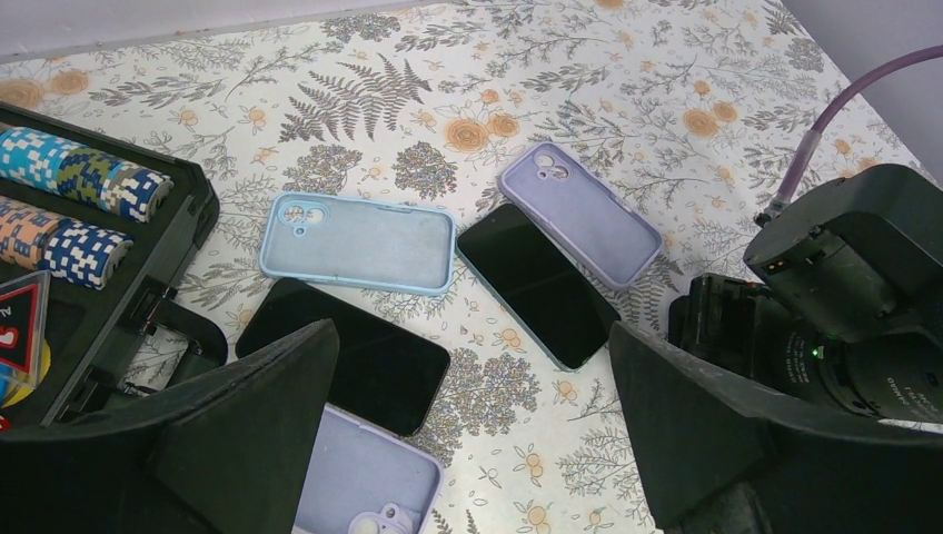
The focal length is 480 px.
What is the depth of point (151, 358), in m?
0.336
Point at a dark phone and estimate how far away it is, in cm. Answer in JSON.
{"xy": [537, 287], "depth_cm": 39.8}
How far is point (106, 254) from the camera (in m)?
0.295
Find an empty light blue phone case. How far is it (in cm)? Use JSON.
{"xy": [358, 243], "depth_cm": 39.4}
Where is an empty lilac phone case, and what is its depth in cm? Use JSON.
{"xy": [579, 213], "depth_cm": 44.0}
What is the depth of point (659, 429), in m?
0.107
